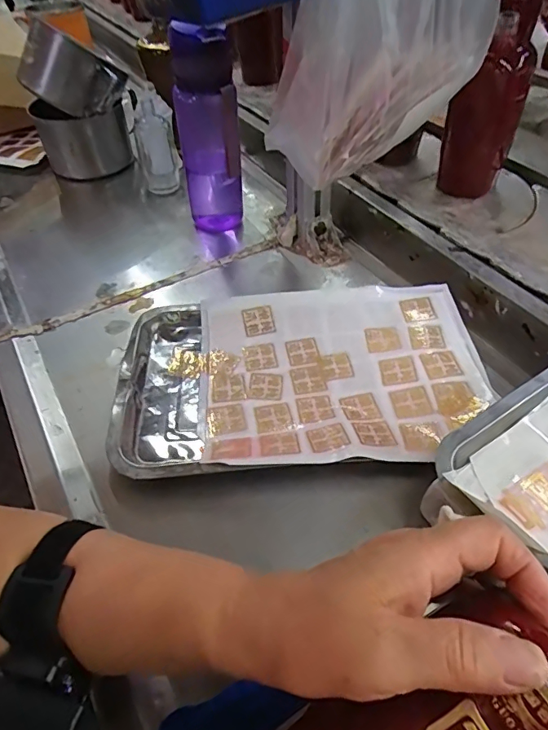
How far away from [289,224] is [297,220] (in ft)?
0.04

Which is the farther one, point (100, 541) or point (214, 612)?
point (100, 541)

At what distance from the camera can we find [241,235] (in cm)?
62.7

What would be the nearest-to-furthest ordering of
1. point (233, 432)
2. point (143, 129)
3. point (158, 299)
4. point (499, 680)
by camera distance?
point (499, 680) → point (233, 432) → point (158, 299) → point (143, 129)

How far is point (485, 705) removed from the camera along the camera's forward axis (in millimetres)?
169

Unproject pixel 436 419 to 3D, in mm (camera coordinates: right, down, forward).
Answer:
(142, 47, 401)

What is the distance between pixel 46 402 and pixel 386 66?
40.6cm

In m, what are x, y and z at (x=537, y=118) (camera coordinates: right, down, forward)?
(0.419, -0.392, 0.730)

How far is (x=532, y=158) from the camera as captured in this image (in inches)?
24.86

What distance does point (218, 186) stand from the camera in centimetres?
60.0

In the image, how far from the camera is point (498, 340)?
19.49 inches

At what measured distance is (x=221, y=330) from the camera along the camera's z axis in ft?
1.61

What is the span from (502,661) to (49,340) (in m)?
0.49

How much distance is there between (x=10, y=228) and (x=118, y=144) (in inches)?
9.57

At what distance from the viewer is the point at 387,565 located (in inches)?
7.65

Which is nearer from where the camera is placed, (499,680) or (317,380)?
(499,680)

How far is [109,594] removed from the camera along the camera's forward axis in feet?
0.73

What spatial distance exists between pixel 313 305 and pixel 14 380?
31.6 centimetres

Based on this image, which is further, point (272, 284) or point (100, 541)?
point (272, 284)

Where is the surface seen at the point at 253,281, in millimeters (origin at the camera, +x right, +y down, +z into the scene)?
(-25, -101, 554)

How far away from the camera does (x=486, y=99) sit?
1.715 ft

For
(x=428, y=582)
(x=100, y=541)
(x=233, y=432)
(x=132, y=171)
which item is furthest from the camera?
(x=132, y=171)

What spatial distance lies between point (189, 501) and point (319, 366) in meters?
0.18
